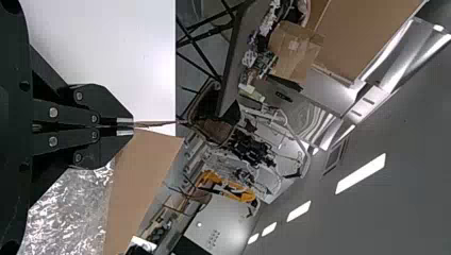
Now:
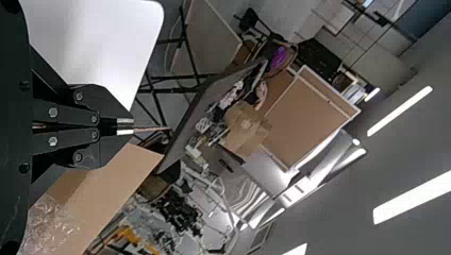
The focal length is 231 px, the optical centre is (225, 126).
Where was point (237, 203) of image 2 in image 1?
[304, 130]
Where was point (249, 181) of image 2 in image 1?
[311, 106]
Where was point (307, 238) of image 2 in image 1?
[384, 149]
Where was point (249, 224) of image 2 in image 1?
[320, 147]
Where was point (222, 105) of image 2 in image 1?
[264, 32]
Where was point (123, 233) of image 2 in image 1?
[208, 176]
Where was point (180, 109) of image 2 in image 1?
[222, 51]
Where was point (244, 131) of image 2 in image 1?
[293, 53]
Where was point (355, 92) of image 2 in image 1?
out of view
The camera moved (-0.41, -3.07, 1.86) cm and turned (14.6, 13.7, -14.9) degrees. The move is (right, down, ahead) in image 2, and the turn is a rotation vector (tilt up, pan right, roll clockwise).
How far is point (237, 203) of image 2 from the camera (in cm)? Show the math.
Same point in image 1: (304, 130)
Lens distortion: small
With the camera's turn undone = (304, 130) rotated by (-14.6, -13.7, 14.9) degrees = (237, 202)
Parallax in y = 202 - 203 = -1 px, too small to triangulate
Estimated depth ≈ 484.3 cm
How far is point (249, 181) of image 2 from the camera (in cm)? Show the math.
Same point in image 1: (311, 106)
Lens distortion: small
With the camera's turn undone = (311, 106) rotated by (-14.6, -13.7, 14.9) degrees = (248, 179)
Parallax in y = 179 - 181 = -2 px, too small to triangulate
Estimated depth ≈ 464.5 cm
